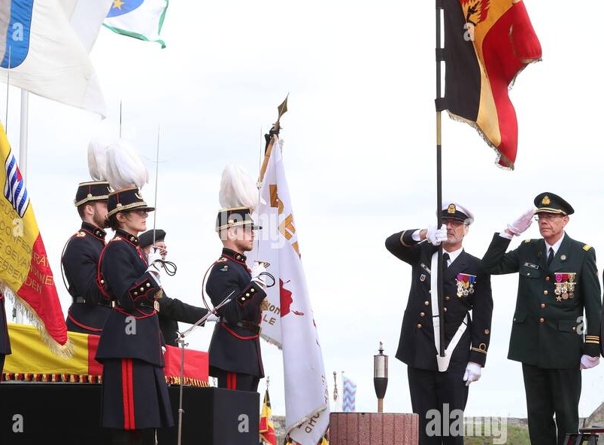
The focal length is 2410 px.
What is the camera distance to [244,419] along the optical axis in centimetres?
1963

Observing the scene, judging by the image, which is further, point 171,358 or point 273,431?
point 273,431

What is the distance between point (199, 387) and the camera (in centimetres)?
1872

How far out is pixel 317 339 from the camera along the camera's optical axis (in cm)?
2179

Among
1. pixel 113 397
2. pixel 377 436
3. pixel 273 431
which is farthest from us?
pixel 273 431

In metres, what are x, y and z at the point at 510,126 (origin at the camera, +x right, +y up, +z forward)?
(1.93, 0.89, 22.41)

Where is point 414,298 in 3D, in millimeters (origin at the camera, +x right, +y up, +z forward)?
(983, -662, 20974)

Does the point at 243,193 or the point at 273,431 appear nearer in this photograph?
the point at 243,193

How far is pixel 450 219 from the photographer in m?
21.4

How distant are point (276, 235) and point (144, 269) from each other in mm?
5632

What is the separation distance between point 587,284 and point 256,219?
2976mm

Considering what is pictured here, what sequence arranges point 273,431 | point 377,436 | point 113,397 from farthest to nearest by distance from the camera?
1. point 273,431
2. point 377,436
3. point 113,397

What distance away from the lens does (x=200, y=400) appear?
18.5 m

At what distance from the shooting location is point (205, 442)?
18.3 metres

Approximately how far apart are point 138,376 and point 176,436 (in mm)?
2104

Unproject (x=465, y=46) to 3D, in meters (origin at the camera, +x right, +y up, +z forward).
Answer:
(1.48, 1.59, 21.87)

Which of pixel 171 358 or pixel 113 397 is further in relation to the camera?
pixel 171 358

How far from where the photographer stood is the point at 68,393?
18567 mm

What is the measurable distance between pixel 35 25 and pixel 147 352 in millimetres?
6867

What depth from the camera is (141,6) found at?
32.5 meters

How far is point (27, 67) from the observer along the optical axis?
22.5 m

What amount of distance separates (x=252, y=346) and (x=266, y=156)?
3887mm

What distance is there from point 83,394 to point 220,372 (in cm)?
155
